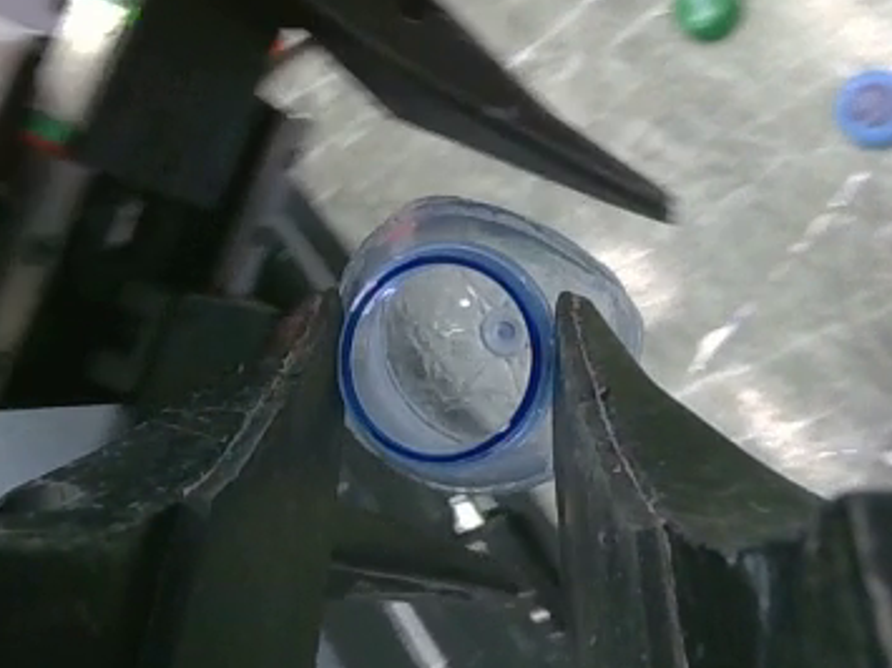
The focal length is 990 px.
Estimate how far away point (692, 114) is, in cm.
46.3
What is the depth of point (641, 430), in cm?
9.0
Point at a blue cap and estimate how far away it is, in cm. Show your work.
Position in the image: (875, 111)
Edges: (876, 71), (876, 146)
Span in pixels = 146 - 71 = 75 px
Physical span ≈ 3.2 cm
Distance = focal length * physical span / span in pixels = 990 * 3.2 / 75 = 42.2 cm
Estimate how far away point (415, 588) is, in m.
0.20
